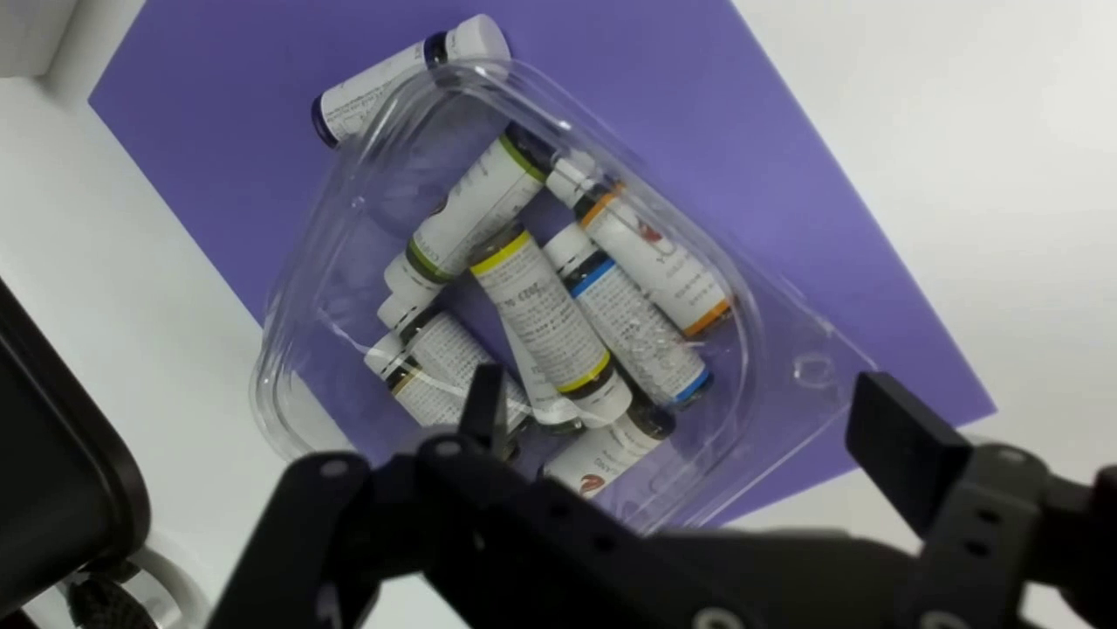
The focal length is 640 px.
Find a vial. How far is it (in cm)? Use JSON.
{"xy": [513, 272], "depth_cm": 21.6}
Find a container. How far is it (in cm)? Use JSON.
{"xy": [781, 359], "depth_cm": 18.0}
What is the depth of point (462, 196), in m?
0.235
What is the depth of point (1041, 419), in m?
0.215
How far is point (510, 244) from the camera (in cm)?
21.5
